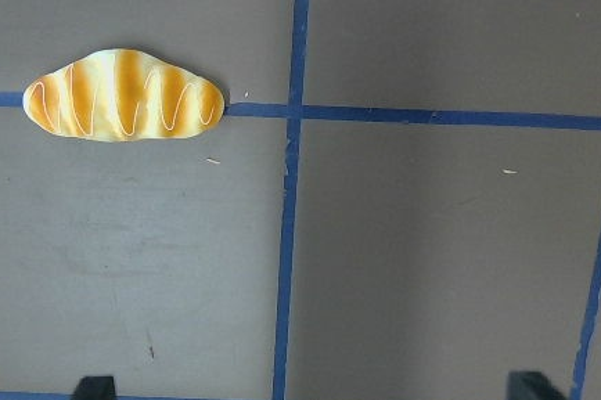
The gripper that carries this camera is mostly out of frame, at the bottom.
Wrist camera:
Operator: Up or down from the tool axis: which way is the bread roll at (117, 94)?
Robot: Up.
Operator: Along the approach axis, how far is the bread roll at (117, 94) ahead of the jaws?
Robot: 0.284 m.
